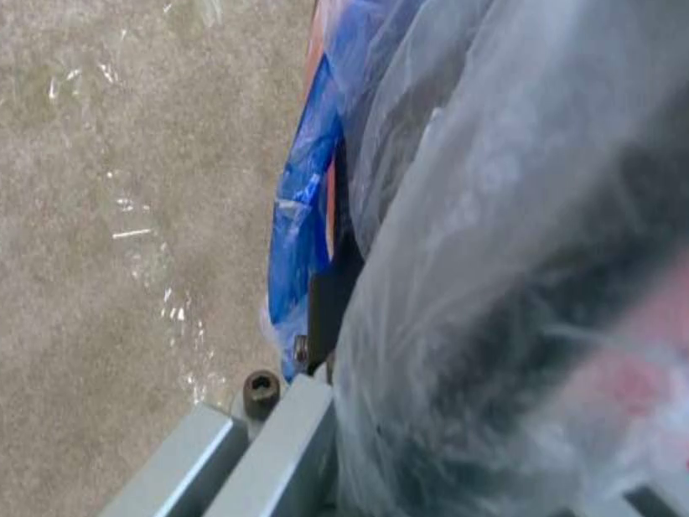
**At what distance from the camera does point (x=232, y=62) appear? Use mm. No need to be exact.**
461

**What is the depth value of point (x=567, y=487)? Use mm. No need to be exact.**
62

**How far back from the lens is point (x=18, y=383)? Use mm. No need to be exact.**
362

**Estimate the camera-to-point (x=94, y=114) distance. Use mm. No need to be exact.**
414

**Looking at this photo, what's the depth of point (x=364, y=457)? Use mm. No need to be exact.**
76

